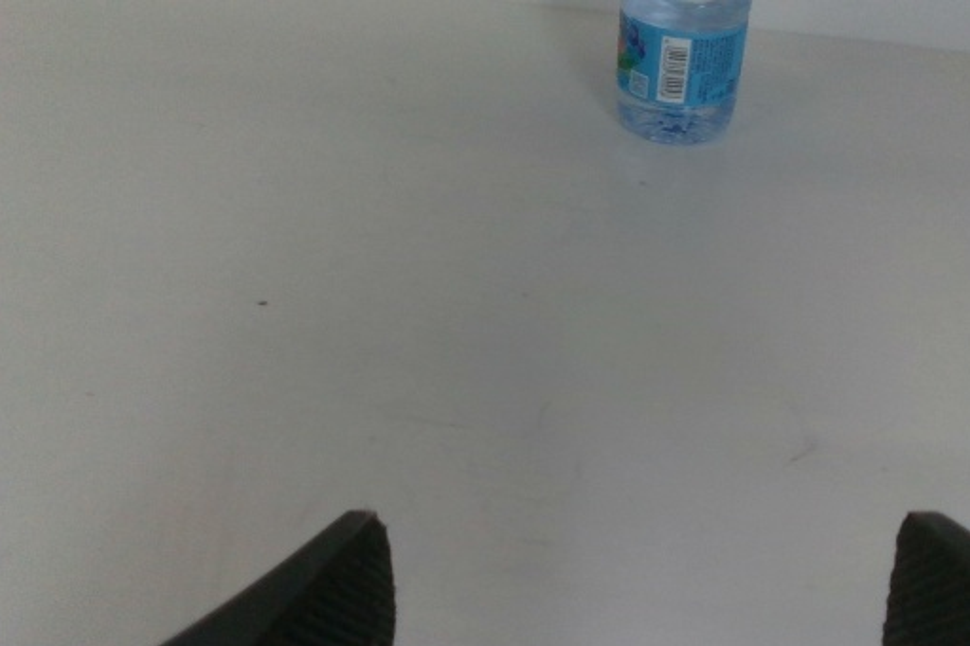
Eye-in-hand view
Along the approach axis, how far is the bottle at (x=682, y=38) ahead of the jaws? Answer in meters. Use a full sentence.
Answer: The forward offset of the bottle at (x=682, y=38) from the gripper's fingertips along the gripper's pointing direction is 0.361m.
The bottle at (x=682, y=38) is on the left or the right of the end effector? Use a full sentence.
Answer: The side of the gripper that the bottle at (x=682, y=38) is on is the right.
